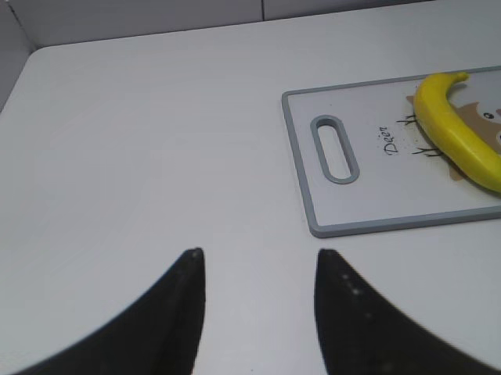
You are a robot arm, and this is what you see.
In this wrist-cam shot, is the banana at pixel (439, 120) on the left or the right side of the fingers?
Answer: right
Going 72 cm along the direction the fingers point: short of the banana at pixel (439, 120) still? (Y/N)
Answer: N
